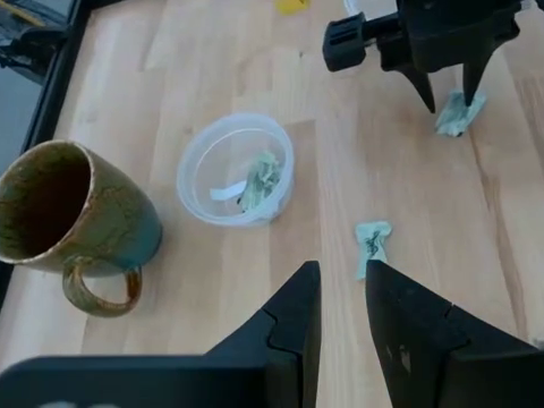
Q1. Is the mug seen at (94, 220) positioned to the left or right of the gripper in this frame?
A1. left

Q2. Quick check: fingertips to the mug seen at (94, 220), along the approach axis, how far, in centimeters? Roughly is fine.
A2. 15

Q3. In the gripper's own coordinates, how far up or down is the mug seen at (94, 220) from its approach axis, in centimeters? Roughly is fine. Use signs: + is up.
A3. -4

